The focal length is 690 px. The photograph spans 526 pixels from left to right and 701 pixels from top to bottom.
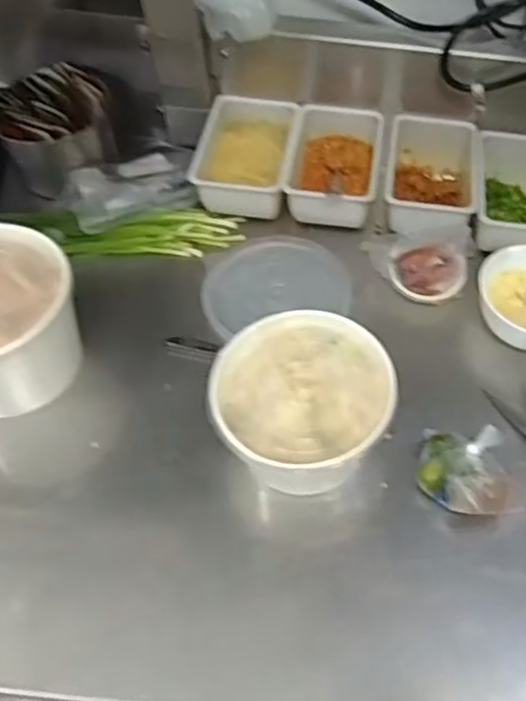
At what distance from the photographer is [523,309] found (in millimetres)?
625

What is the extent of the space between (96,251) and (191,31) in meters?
0.23

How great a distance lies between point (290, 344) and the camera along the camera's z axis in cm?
54.5

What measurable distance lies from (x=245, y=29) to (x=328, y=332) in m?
0.31

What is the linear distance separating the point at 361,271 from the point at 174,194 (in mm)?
207

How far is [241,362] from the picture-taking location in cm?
54.4

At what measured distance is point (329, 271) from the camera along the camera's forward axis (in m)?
0.66

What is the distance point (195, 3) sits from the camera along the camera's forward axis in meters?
0.64

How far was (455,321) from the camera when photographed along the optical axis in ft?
2.19

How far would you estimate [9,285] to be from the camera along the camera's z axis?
0.57m

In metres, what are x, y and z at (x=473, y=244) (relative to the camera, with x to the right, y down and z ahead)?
(0.216, -0.110, 0.666)

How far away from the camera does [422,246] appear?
64.3cm

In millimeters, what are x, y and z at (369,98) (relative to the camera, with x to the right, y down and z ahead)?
(132, -308, 799)

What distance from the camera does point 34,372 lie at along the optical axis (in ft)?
2.00

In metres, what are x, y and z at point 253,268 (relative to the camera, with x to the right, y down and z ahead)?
(-0.004, -0.082, 0.663)
